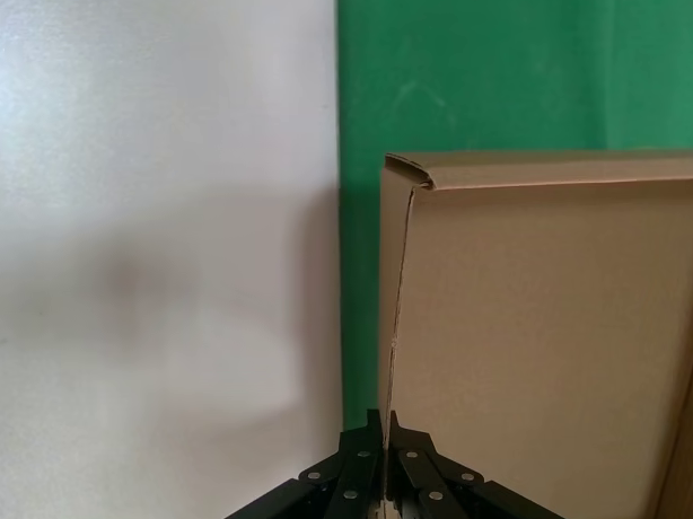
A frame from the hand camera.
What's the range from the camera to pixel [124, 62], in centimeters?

16.1

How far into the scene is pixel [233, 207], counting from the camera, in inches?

7.6

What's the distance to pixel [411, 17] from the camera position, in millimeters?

237

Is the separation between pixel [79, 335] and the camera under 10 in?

Yes

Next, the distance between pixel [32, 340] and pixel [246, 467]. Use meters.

0.112

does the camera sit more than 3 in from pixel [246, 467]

Yes

